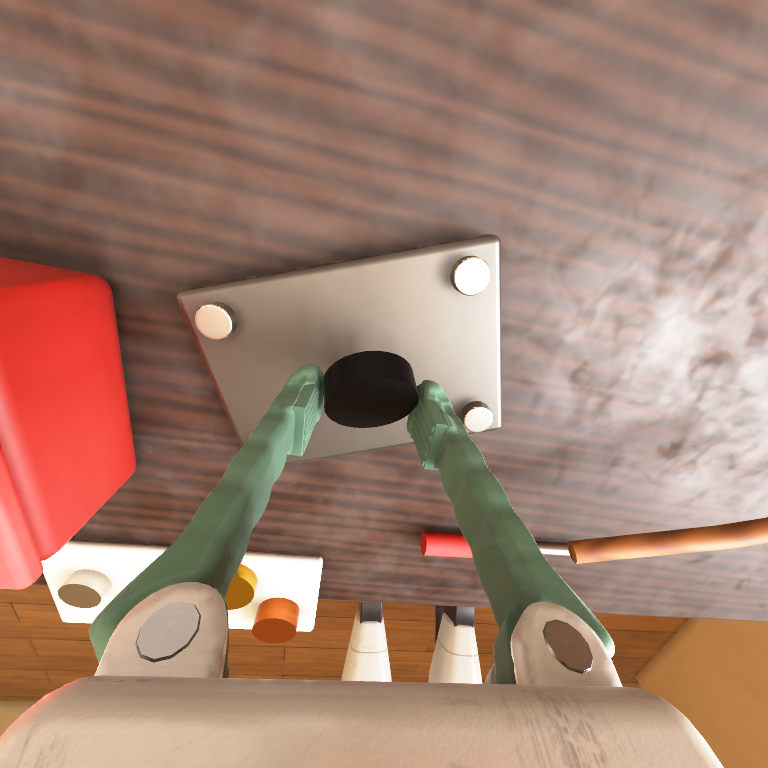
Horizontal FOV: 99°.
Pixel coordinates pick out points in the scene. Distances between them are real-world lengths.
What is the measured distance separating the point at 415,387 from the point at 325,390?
0.04 m

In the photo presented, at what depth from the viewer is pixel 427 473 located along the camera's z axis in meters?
0.29

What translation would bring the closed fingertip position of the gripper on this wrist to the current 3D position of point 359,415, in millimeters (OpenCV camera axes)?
(-4, 7, -6)

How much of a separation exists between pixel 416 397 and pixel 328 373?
0.149 ft

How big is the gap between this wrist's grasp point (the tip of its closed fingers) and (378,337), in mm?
53

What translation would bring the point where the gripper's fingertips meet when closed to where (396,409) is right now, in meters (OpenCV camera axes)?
(0.016, 0.004, -0.006)

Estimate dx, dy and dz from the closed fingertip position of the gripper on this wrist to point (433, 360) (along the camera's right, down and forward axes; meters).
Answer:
(0.043, -0.025, 0.044)

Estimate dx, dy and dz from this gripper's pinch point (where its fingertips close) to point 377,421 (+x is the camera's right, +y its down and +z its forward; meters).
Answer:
(0.005, 0.011, 0.002)

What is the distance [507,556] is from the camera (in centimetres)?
8.9

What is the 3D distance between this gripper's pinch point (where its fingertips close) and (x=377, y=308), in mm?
63

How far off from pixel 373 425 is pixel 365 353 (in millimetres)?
48

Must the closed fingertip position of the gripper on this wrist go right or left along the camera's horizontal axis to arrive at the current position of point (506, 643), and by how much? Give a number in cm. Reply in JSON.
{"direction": "right", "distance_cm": 3.7}

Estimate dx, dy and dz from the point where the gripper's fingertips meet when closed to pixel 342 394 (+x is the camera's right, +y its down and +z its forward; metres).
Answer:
(-0.010, -0.004, -0.024)

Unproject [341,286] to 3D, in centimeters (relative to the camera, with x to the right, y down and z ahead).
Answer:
(-2.6, -5.9, 19.7)

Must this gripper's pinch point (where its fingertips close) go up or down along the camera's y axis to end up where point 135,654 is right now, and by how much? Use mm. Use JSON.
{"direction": "down", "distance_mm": 35}

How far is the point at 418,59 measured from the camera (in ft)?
0.56

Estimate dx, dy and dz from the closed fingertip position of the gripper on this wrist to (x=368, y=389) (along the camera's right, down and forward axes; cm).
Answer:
(0.2, -0.7, -2.5)

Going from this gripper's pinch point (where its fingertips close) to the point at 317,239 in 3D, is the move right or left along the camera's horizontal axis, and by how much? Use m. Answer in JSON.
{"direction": "left", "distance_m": 0.033}

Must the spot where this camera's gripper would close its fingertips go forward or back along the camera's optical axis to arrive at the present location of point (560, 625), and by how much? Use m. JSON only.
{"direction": "back", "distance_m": 0.108}

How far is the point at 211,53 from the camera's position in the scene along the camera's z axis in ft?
0.54
